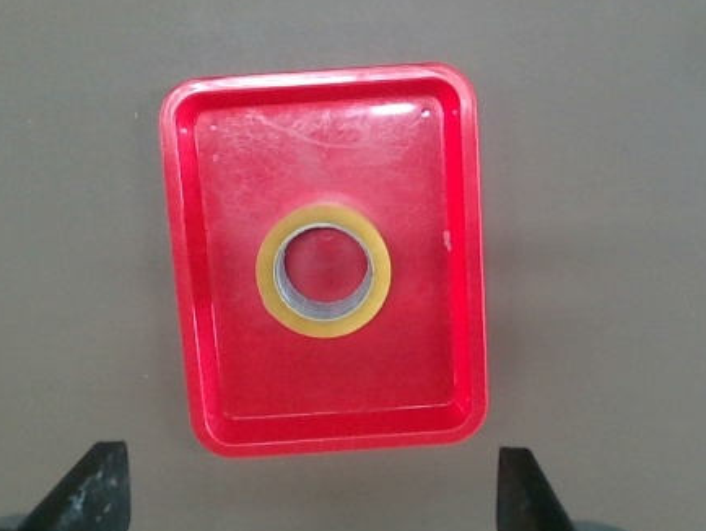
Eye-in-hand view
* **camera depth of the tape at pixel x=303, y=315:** 21.2in
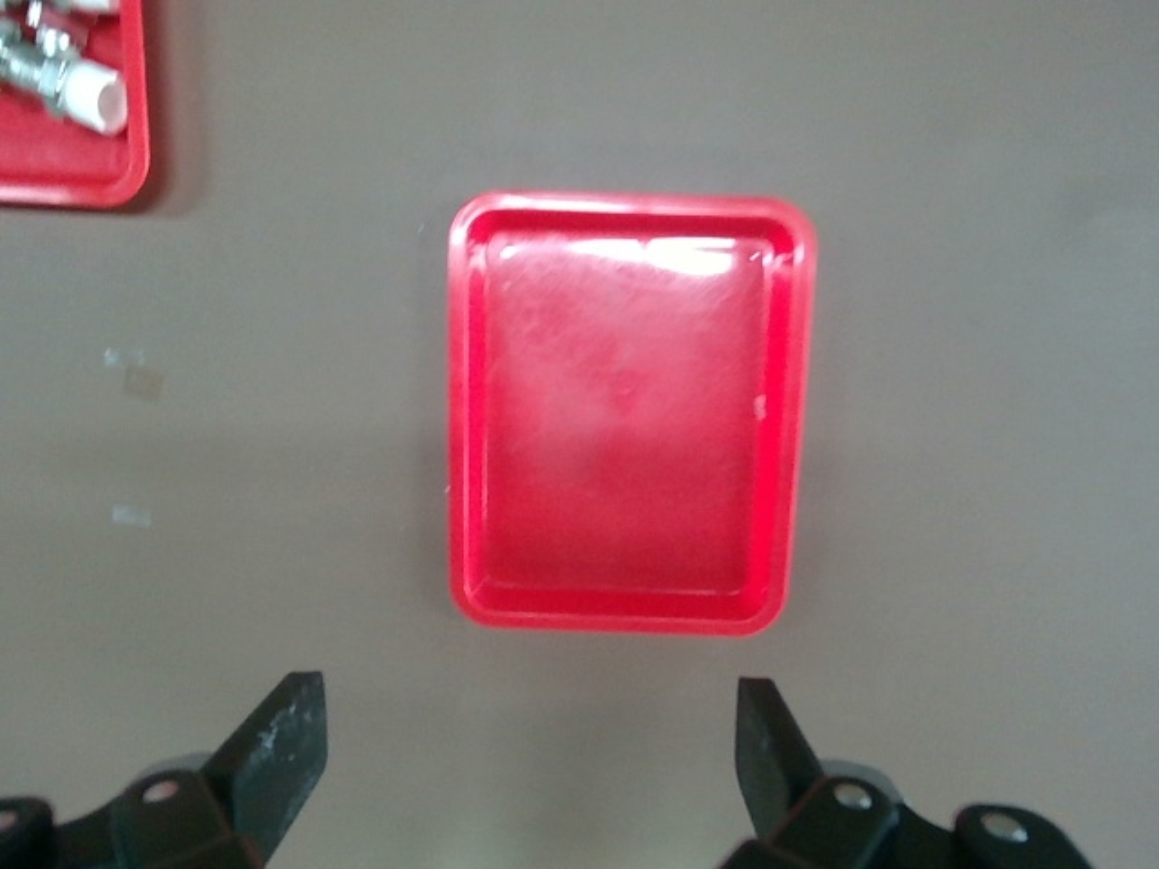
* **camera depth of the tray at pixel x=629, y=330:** 21.7in
